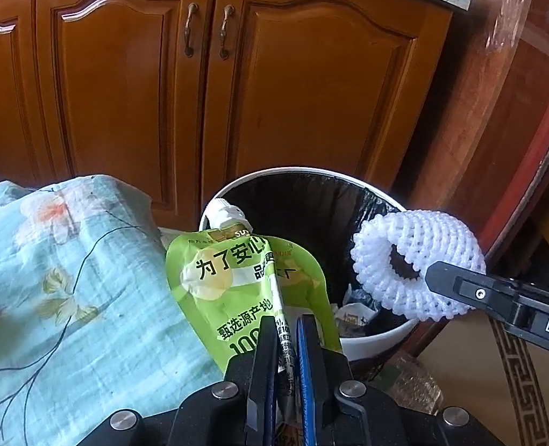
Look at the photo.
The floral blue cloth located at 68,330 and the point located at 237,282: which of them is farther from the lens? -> floral blue cloth
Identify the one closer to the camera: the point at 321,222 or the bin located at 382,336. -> bin located at 382,336
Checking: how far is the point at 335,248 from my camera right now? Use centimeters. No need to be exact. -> 37
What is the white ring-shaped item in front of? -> the trash bin
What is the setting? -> It is an indoor room with brown wooden cabinets in the background.
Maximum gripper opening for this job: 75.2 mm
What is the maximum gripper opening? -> 75.2 mm
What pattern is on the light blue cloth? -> flowers and stems
